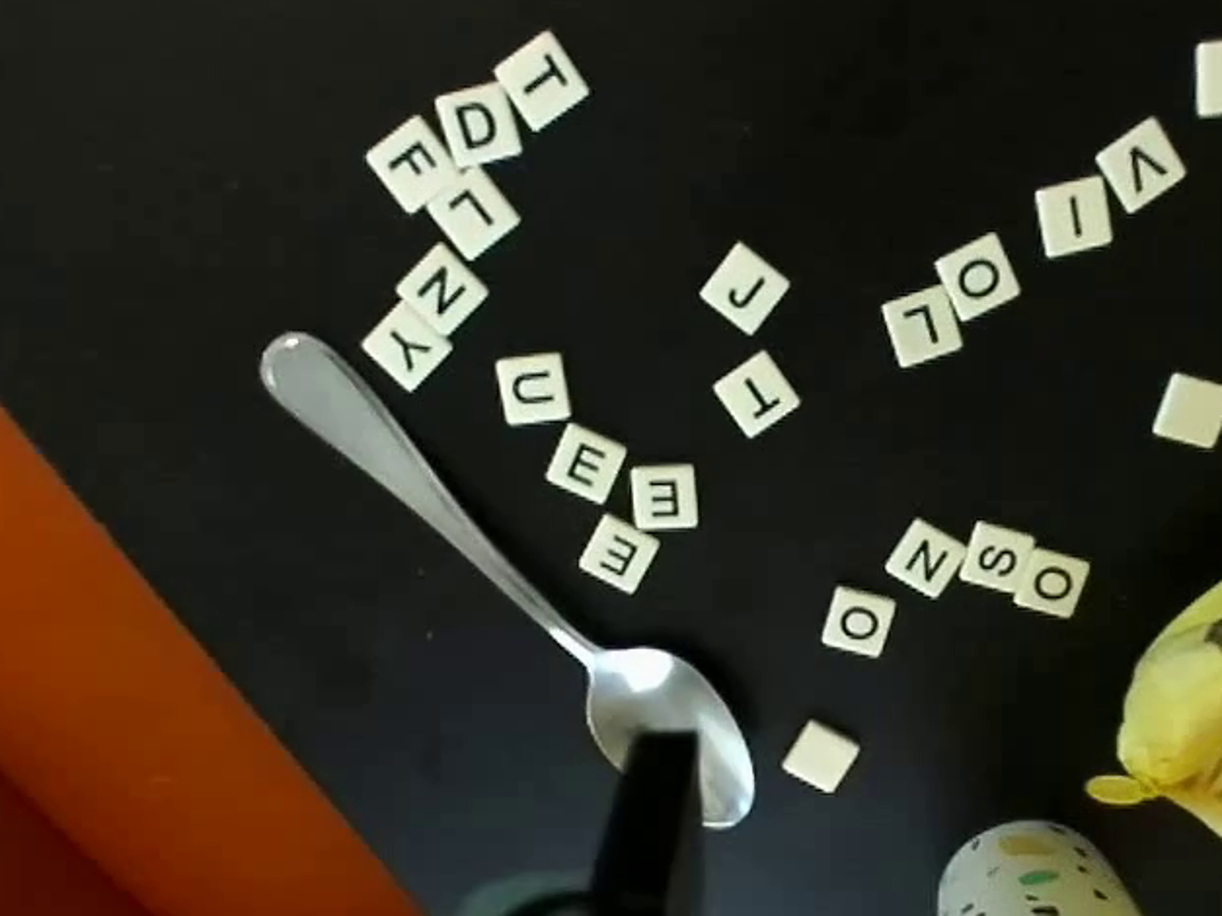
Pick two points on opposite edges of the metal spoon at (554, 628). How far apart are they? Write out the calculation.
Actual size ≈ 19.5 cm
Edges: (260, 369), (751, 802)
Size in pixels = √((751 − 260)² + (802 − 369)²) = 655 px
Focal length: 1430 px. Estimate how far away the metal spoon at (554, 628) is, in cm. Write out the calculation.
Distance from the camera = focal length × actual size ÷ size in pixels = 1430 × 19.5 ÷ 655 = 42.6 cm
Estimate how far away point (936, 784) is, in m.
0.468
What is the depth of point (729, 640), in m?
0.448
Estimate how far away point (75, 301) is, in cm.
40.8
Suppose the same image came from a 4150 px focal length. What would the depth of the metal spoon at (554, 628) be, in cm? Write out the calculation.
Distance from the camera = focal length × actual size ÷ size in pixels = 4150 × 19.5 ÷ 655 = 123.5 cm
